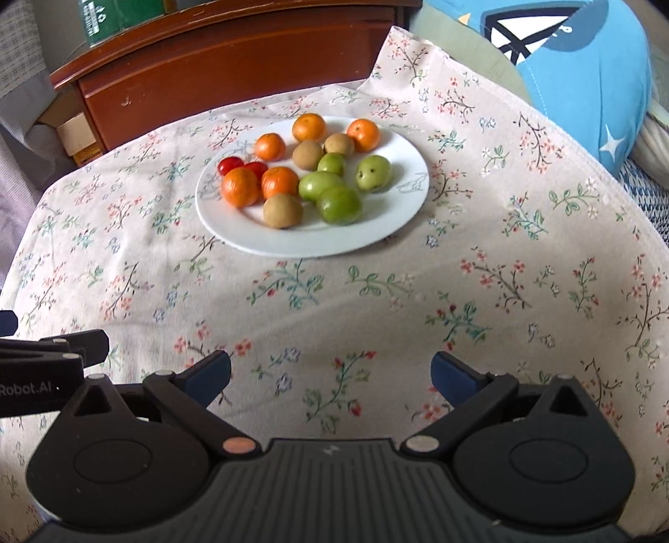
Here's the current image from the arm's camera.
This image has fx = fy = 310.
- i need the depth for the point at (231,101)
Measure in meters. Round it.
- 0.35 meters
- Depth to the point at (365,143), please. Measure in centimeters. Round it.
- 27 centimeters
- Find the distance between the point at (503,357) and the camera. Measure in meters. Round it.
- 0.17 meters
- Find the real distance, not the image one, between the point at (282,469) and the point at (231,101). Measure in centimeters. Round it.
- 43 centimeters
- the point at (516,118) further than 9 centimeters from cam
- yes
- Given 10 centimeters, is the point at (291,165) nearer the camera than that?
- no
